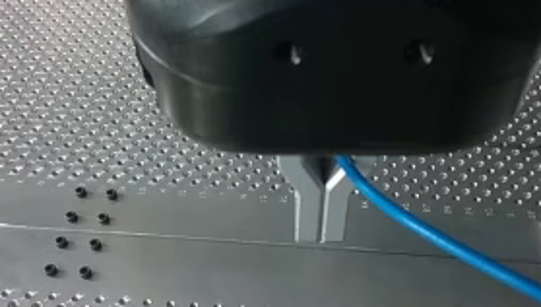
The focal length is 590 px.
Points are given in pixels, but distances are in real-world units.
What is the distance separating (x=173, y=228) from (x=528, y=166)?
1.209 ft

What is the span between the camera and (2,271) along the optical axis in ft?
1.683

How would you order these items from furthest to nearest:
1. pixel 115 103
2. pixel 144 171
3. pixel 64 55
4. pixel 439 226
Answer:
pixel 64 55
pixel 115 103
pixel 144 171
pixel 439 226

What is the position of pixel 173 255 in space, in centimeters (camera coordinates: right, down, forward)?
(-8.7, 9.2, 52.6)

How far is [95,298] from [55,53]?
14.18 inches

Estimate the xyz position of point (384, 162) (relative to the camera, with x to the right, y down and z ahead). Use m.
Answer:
(0.119, 0.009, 0.614)

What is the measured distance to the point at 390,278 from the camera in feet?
1.683

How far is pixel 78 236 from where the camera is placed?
1.773 ft

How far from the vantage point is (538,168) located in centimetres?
61.0

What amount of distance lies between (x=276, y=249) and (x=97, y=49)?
0.369 metres

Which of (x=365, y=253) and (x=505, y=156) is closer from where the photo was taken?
(x=365, y=253)

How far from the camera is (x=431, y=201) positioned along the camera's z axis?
57.6cm

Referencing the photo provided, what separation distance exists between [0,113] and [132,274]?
27.1 centimetres

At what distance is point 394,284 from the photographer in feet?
1.669

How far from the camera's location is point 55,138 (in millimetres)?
630

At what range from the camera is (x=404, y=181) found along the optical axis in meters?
0.594

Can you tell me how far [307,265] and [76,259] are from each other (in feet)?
0.675

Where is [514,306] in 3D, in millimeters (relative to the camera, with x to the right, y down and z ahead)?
(209, 130, 496)

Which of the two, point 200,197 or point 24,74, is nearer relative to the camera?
point 200,197

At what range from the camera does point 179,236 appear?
0.542 meters

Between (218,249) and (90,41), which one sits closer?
(218,249)

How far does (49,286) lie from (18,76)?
303 mm

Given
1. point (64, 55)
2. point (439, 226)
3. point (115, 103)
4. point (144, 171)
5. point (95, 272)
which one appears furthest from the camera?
point (64, 55)
